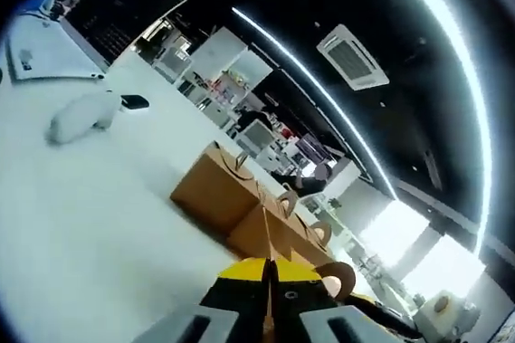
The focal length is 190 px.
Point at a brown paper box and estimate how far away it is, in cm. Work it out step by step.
Location: (217, 192)
Edges: (192, 166), (250, 210)
Span in the image = √((250 - 192)² + (210 - 166)²) = 73 px
Actual span ≈ 9.6 cm
Depth = focal length · actual span / span in the image = 190 · 9.6 / 73 = 25.0 cm
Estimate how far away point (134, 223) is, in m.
0.152
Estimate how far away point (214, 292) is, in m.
0.073
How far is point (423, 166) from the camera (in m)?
2.643
